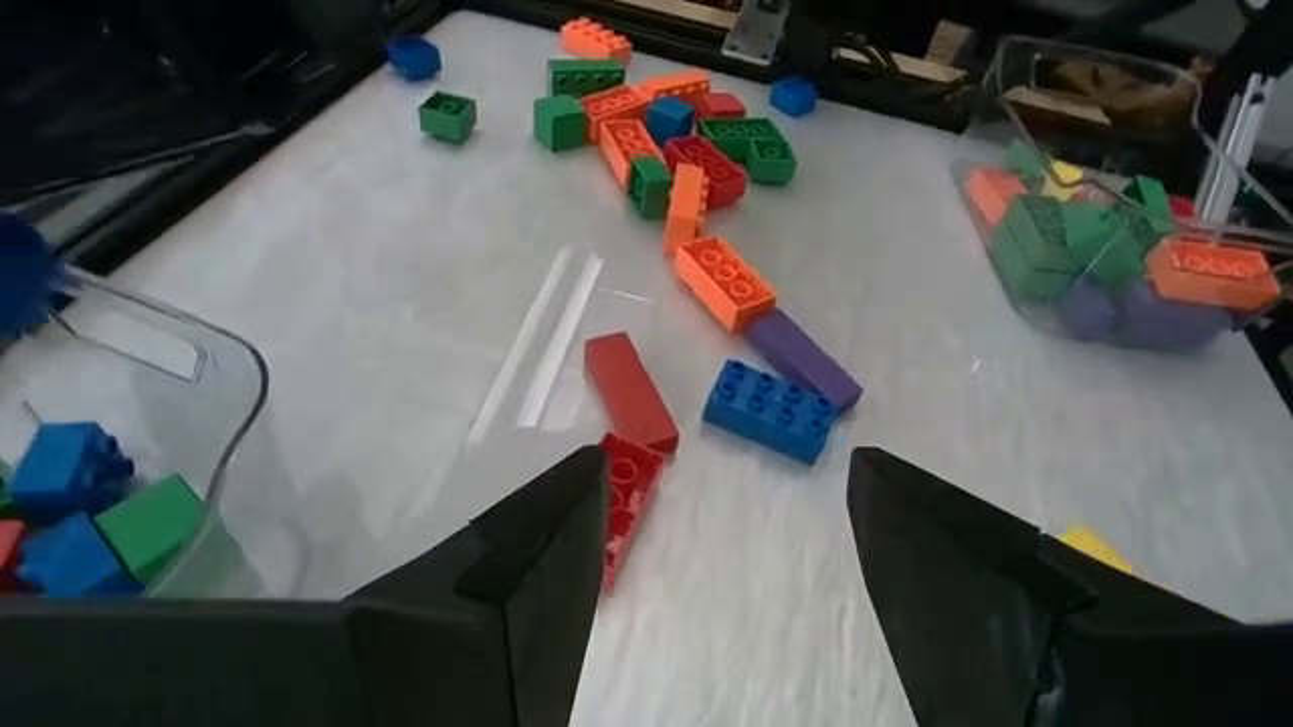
- how big is the blue block lengthwise
A rough figure will do.
- around 63 millimeters
- please estimate depth for the blue block
A rough figure will do.
- Looks like 342 millimeters.
- What's the grasp width for the blue block? A rough figure will do.
- Around 38 millimeters, I'd say.
